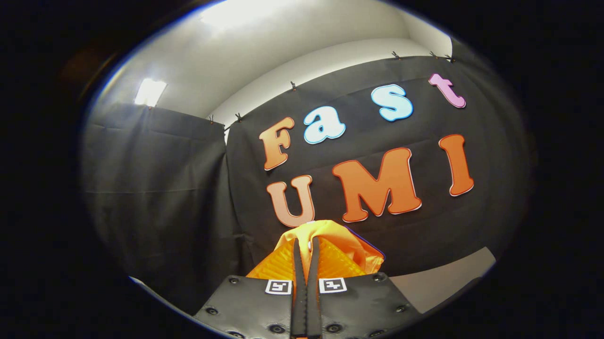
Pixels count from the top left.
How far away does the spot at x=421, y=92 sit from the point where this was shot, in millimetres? Roughly 526 millimetres from the viewpoint.
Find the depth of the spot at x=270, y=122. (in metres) It's 1.021 metres away.
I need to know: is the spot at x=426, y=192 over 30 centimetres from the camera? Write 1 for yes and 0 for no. 1
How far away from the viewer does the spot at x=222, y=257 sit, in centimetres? The depth is 74.7 centimetres.
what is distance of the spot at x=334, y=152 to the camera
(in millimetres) I'd estimate 763 millimetres.
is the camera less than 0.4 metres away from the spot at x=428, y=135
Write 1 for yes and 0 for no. 0
